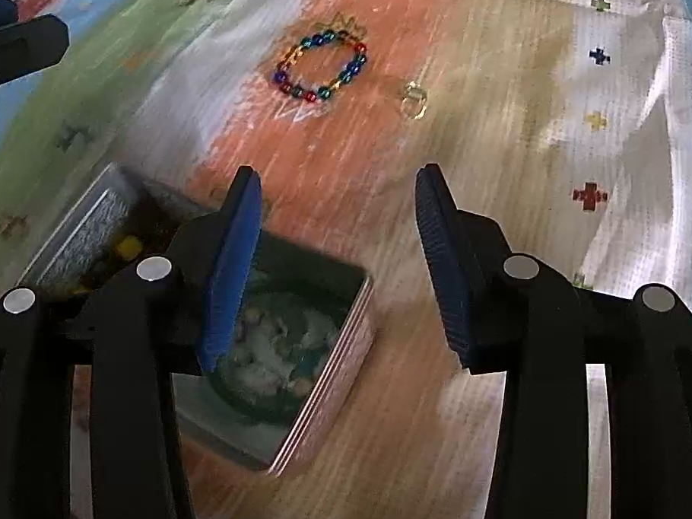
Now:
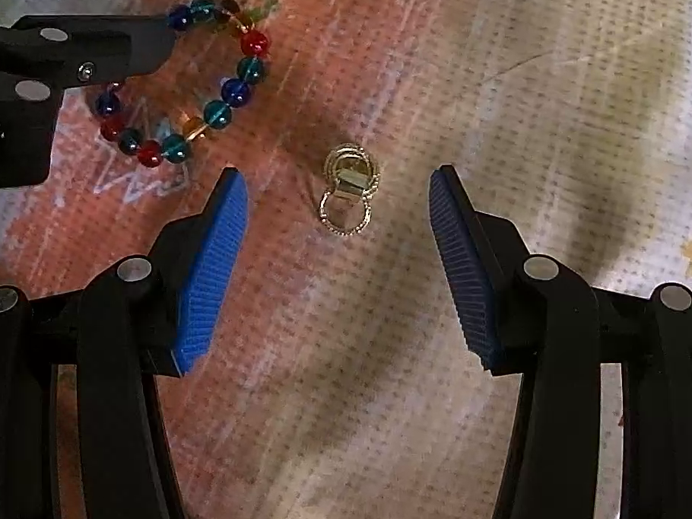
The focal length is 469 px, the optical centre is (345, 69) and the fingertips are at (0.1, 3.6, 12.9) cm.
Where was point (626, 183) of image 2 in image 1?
[547, 92]
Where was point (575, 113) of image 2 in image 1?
[517, 68]
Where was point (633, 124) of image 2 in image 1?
[547, 67]
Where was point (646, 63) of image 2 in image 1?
[552, 44]
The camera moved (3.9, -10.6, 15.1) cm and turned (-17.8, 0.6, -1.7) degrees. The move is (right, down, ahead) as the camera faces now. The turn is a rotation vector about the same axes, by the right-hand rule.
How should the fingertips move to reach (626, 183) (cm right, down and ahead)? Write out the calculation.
Match in image 1: (547, 92)
Lens distortion: large, but it mostly cancels out here
With the camera's turn undone = (547, 92) rotated by (17.8, -0.6, 1.7) degrees = (549, -50)
Shift in y = -50 - 183 = -233 px
Pixels from centre = -50 - 69 = -119 px
Depth = (focal length · move down - pixels from centre · move ahead) / shift = (469 · (-10.6) - (-119) · 15.1) / (-233) = (-4971.4 - (-1796.9)) / (-233) = -3174.5 / (-233) = 13.6 cm
Right of the camera ≈ 9.6 cm
Down from the camera ≈ 3.9 cm
Offset = (right, down, depth) - fingertips = (9.6, 3.9, 13.6) - (0.1, 3.6, 12.9) = (9.5, 0.3, 0.7) cm
Between the fingers? no
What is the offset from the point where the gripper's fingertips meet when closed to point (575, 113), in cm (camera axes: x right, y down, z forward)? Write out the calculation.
Match in image 1: (517, 68)
Lens distortion: large, but it mostly cancels out here
With the camera's turn undone = (517, 68) rotated by (17.8, -0.6, 1.7) degrees = (522, -77)
Shift in y = -77 - 113 = -190 px
Pixels from centre = -77 - 69 = -146 px
Depth = (focal length · move down - pixels from centre · move ahead) / shift = (469 · (-10.6) - (-146) · 15.1) / (-190) = (-4971.4 - (-2204.6)) / (-190) = -2766.8 / (-190) = 14.6 cm
Right of the camera ≈ 7.8 cm
Down from the camera ≈ 1.5 cm
Offset = (right, down, depth) - fingertips = (7.8, 1.5, 14.6) - (0.1, 3.6, 12.9) = (7.7, -2.1, 1.7) cm
Between the fingers? no
